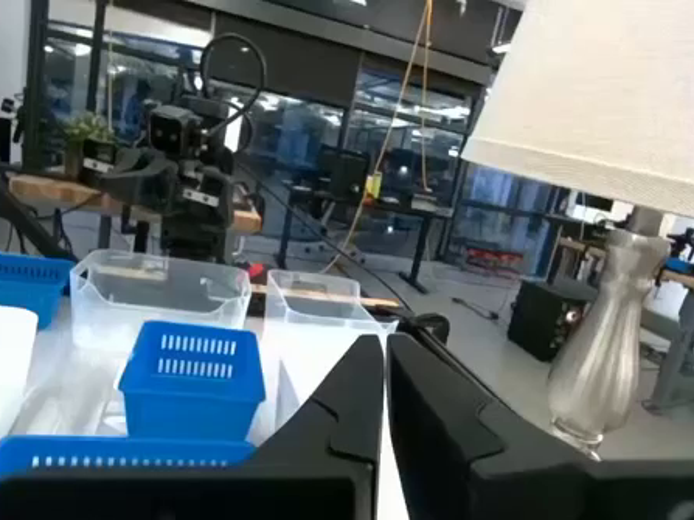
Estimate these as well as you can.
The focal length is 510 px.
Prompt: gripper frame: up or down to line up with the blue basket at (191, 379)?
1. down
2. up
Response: 1.

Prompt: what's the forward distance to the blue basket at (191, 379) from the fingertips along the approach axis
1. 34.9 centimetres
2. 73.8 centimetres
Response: 1.

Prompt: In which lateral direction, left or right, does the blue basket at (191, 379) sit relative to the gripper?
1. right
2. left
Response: 2.

